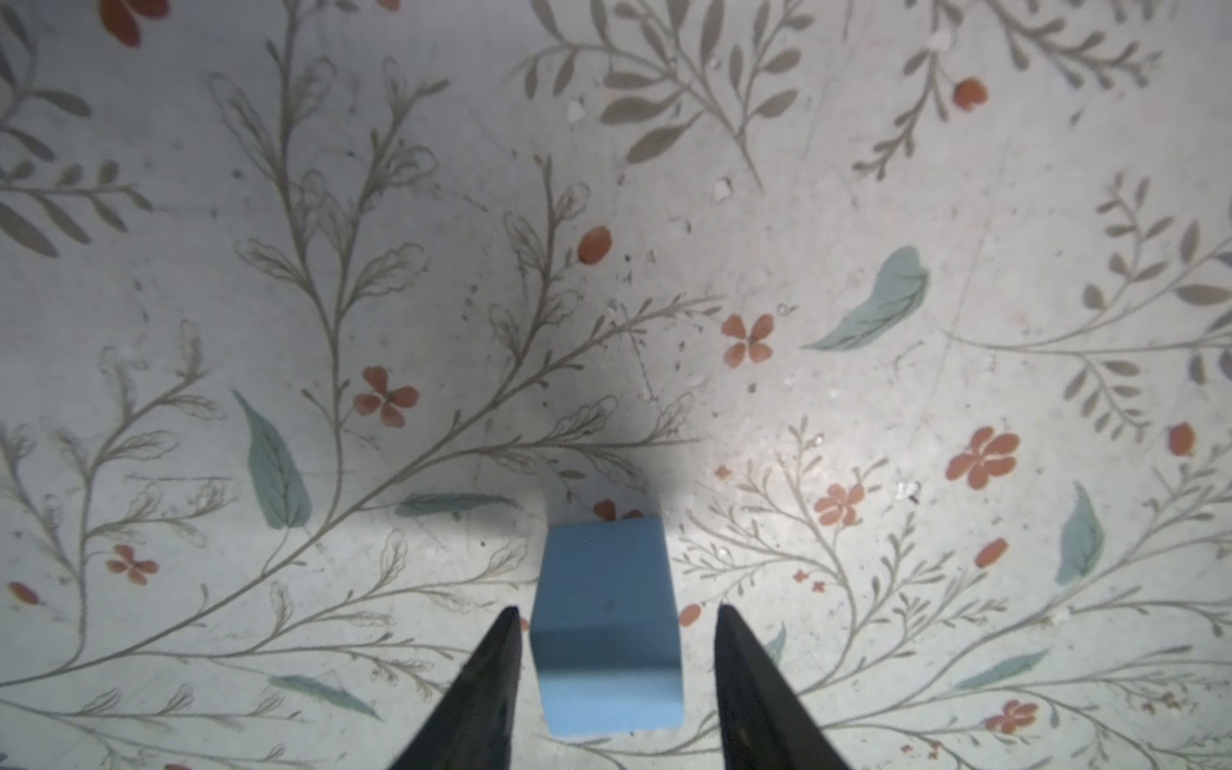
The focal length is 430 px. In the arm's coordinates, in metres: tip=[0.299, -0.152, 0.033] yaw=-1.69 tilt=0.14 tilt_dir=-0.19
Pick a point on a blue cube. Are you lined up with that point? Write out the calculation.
Blue cube: pixel (607, 626)
Going straight down, the gripper lands at: (613, 635)
Error right in the image ≈ -0.001 m
Error up in the image ≈ 0.009 m
Image right, in the arm's axes = (cos(yaw), sin(yaw)) = (cos(-1.69), sin(-1.69)) = (-0.119, -0.993)
Image up, in the arm's axes = (-sin(yaw), cos(yaw)) = (0.993, -0.119)
Move = error right × image right + error up × image up = -0.001 × (-0.119, -0.993) + 0.009 × (0.993, -0.119) = (0.009, 0.000) m
Target = tip + move = (0.299, -0.152) + (0.009, 0.000) = (0.308, -0.152) m
Distance to move = √(0.009² + 0.000²) = 0.009 m
Lined up (within 0.02 m)? 0.009 < 0.02, so yes
